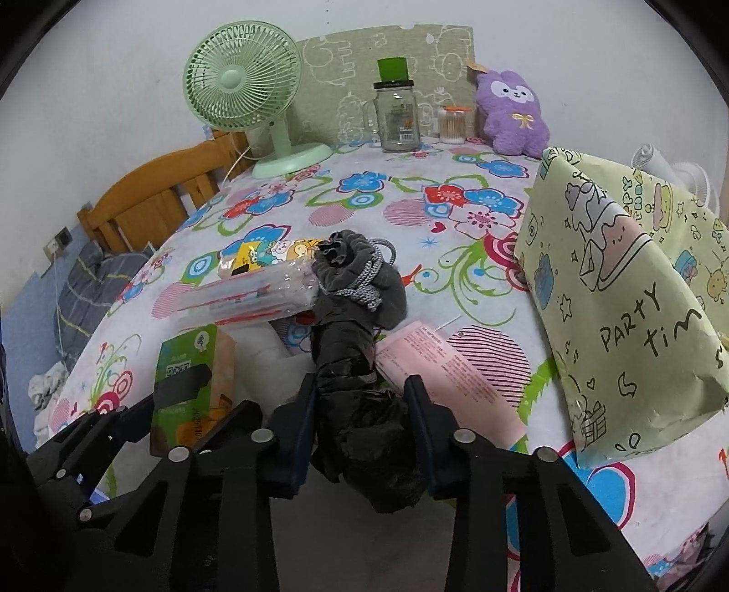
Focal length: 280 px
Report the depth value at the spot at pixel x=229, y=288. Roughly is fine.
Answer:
Around 0.16 metres
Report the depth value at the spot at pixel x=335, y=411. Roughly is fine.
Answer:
Around 0.10 metres
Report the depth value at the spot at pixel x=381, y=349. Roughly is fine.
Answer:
Around 0.16 metres
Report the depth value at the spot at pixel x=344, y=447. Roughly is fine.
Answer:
Around 0.09 metres
